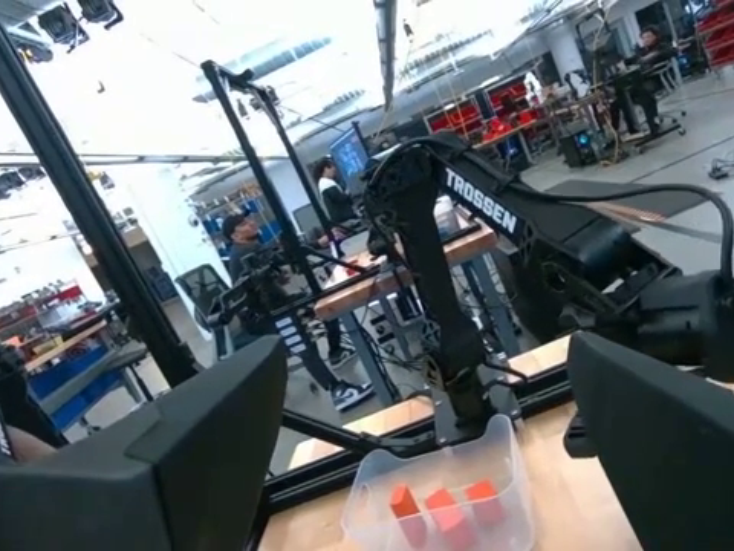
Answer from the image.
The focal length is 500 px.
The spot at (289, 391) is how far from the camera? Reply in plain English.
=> It's roughly 3.3 m from the lens.
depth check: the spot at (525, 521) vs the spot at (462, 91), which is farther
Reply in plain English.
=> I think the spot at (462, 91).
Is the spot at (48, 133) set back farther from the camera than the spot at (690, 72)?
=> no
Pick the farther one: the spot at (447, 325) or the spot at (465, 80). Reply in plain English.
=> The spot at (465, 80) is more distant.
